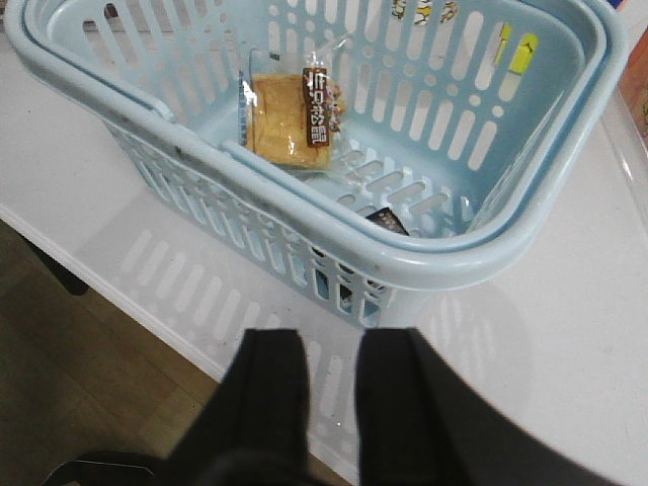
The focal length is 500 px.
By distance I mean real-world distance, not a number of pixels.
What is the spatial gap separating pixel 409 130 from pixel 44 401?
1071 mm

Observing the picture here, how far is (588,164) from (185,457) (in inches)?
19.13

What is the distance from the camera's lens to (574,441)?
1.131 ft

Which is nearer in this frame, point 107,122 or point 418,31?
point 107,122

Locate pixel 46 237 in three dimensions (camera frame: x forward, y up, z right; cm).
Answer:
(42.2, -0.5, -23.1)

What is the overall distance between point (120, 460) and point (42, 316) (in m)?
0.407

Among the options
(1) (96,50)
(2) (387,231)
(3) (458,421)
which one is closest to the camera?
(3) (458,421)

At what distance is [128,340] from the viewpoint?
1.183 m

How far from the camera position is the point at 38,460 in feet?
3.446

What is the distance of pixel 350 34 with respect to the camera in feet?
1.333

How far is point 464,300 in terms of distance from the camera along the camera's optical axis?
39.7 cm

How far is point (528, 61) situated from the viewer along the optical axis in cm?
33.4

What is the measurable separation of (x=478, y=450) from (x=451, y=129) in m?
0.370

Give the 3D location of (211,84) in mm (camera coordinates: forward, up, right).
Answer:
(453, 133, -99)

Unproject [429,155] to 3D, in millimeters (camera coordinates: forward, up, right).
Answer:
(445, 68, 97)

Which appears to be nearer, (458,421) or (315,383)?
(458,421)

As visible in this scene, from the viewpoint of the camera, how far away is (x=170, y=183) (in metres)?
0.374

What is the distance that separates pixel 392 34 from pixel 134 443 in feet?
3.340

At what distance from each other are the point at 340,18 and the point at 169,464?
0.387m

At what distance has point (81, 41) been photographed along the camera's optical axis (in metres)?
0.321

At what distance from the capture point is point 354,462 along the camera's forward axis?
336 millimetres

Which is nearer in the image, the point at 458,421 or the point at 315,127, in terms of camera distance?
the point at 458,421

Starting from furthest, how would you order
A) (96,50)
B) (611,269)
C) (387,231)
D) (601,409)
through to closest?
(611,269)
(96,50)
(601,409)
(387,231)
